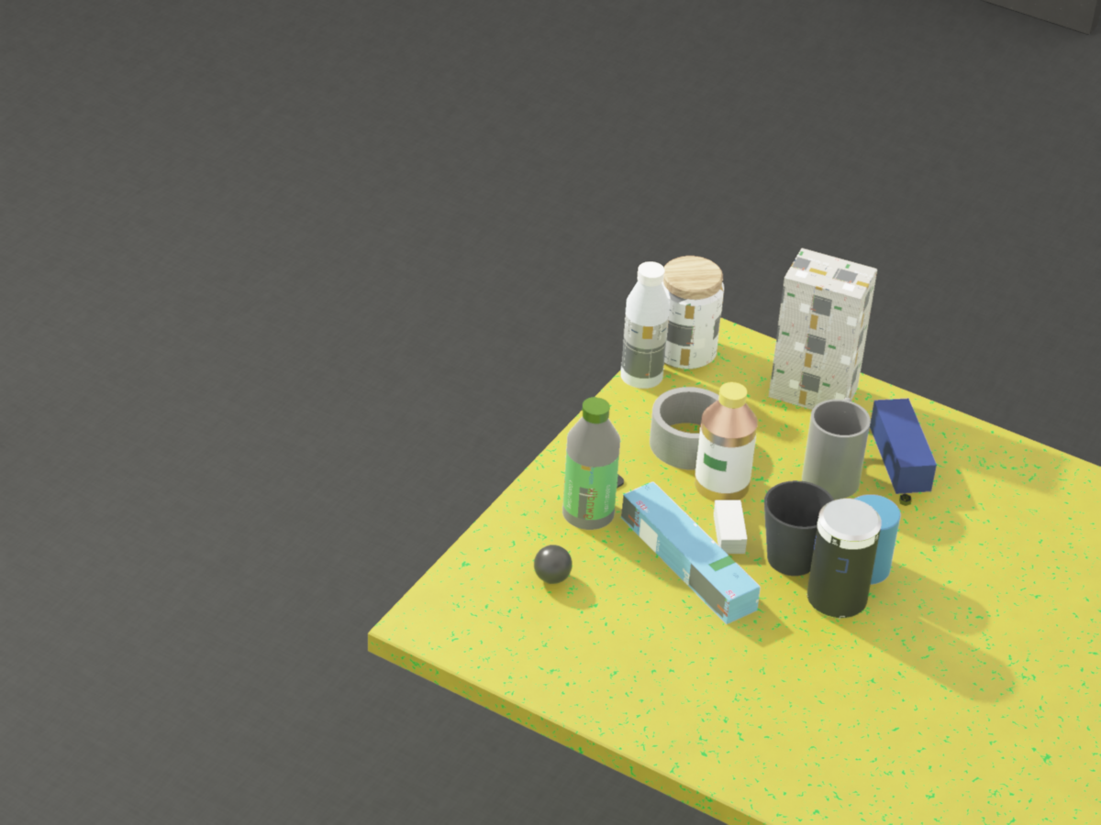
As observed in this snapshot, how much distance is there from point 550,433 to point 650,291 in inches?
41.33

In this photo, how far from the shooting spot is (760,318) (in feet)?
13.396

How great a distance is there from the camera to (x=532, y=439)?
3.812m

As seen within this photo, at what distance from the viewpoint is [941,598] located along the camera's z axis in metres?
2.621

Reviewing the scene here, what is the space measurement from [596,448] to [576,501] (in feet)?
0.265

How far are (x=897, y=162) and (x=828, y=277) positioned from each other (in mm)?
1765

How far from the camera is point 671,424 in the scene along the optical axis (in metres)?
2.826

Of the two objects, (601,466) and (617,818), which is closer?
(601,466)

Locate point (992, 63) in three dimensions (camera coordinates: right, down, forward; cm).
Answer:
(87.7, -69.3, 476.0)

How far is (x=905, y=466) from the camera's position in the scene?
8.945 feet

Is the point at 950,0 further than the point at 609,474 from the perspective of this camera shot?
Yes

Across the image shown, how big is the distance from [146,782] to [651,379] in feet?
3.044

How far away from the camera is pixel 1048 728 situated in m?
2.479

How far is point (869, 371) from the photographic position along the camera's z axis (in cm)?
398.5

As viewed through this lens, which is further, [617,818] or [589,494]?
[617,818]

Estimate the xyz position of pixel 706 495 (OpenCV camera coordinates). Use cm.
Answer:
(17.8, 9.4, 272.6)

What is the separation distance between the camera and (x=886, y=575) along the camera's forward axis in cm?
263.6
